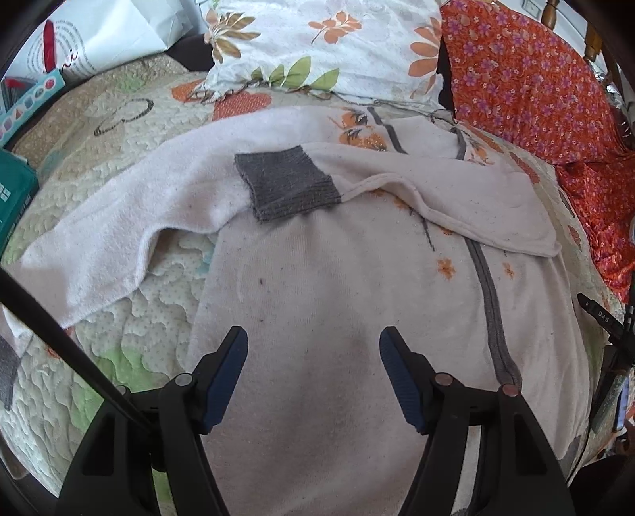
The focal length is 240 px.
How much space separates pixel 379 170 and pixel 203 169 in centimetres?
16.6

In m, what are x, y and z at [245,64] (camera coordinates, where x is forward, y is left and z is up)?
(0.268, 0.106, 0.310)

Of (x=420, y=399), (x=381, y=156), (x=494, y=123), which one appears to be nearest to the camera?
(x=420, y=399)

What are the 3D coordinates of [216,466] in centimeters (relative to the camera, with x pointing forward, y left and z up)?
(9.1, 5.3, -10.9)

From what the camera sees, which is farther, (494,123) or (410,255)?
(494,123)

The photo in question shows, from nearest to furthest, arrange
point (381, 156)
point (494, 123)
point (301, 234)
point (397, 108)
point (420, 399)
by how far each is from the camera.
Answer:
1. point (420, 399)
2. point (301, 234)
3. point (381, 156)
4. point (397, 108)
5. point (494, 123)

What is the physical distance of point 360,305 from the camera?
6.28 inches

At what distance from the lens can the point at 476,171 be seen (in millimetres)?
240

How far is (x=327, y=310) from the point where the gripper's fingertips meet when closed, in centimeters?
2.7

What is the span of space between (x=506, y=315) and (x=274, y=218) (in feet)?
0.685

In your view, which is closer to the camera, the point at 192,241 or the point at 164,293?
the point at 164,293

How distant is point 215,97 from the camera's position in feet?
0.878

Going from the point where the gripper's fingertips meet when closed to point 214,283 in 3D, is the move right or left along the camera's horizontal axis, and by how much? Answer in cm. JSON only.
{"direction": "left", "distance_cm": 6.6}

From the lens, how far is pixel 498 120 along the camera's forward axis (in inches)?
14.83

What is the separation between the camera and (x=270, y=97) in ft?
0.948

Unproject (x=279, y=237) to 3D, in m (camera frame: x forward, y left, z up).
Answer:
(0.178, 0.026, 0.021)

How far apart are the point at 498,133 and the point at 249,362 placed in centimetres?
68.3

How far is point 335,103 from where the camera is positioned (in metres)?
0.301

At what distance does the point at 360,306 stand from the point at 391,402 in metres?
0.066

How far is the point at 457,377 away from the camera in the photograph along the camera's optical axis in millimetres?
134

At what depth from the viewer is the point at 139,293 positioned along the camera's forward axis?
0.137 meters

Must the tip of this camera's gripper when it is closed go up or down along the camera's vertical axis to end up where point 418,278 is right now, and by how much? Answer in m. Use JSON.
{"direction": "up", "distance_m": 0.025}

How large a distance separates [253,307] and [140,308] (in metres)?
0.080

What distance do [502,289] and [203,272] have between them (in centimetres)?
24.6

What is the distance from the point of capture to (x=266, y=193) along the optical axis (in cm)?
18.4

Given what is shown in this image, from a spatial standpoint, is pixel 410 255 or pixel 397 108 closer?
pixel 410 255

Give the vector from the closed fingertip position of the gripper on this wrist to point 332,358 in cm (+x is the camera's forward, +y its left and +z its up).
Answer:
(0.8, -1.1, -2.0)
